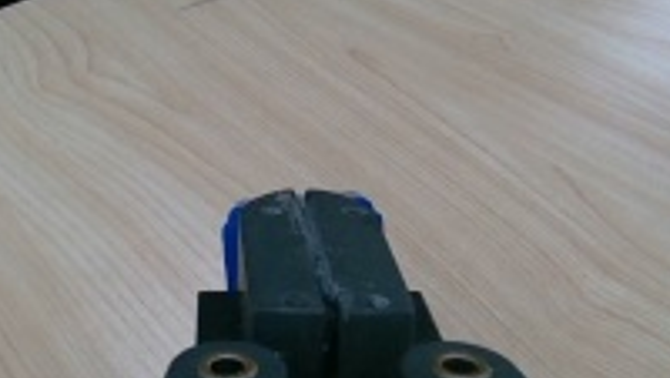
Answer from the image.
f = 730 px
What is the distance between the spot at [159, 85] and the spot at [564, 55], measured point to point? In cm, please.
approx. 19.3 cm

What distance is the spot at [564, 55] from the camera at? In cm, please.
approx. 36.3 cm

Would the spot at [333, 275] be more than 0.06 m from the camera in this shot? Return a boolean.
true

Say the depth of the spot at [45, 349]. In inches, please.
approx. 9.0 in

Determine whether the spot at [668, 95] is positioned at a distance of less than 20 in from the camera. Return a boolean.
true

